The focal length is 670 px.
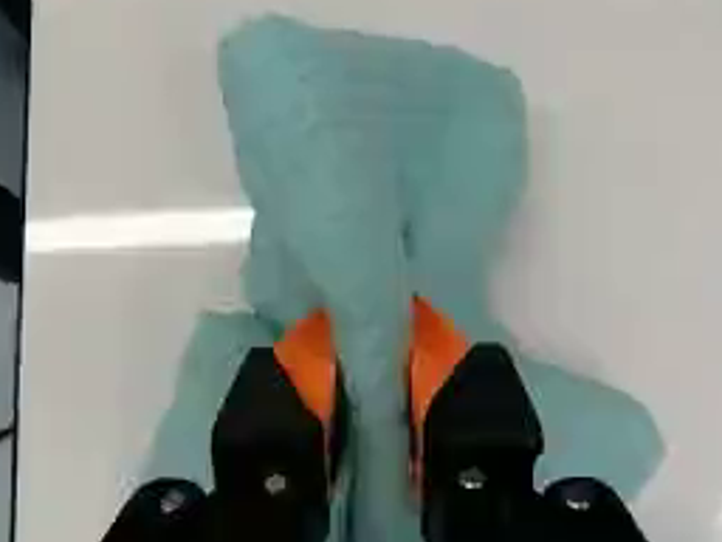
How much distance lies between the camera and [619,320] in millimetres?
260

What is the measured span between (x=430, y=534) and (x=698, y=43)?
244mm

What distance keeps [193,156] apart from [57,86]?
6.8 cm

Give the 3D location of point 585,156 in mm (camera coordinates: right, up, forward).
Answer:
(91, 47, 270)

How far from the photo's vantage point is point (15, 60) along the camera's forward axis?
1135 mm

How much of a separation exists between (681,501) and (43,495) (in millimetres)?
233

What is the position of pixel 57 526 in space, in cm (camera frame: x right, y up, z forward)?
(-11.1, -9.3, 25.6)

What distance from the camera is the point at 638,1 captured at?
27.9cm

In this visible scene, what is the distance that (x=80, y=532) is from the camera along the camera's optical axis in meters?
0.255

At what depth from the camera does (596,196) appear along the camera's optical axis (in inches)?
10.52

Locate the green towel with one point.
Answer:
(384, 170)

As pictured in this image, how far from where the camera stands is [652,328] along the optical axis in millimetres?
259

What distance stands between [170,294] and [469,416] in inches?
6.52

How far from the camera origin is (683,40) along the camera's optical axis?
276 millimetres

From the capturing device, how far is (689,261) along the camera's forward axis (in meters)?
0.263
